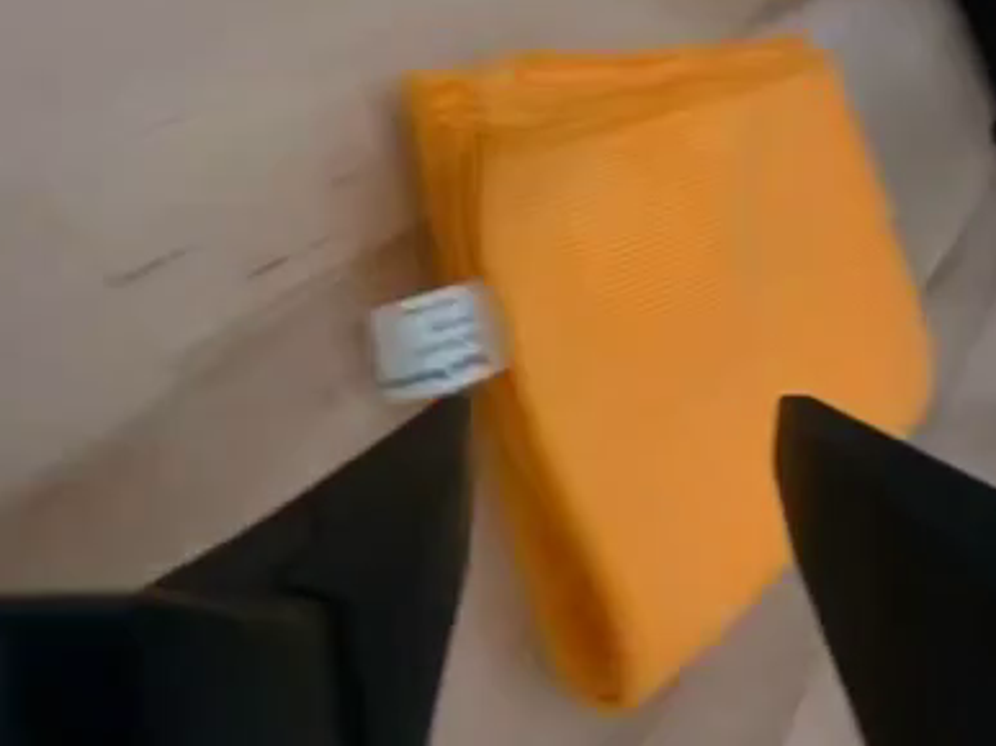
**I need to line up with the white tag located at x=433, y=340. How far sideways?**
Left: 3.7 cm.

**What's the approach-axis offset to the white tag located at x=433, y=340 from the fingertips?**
6.1 cm.

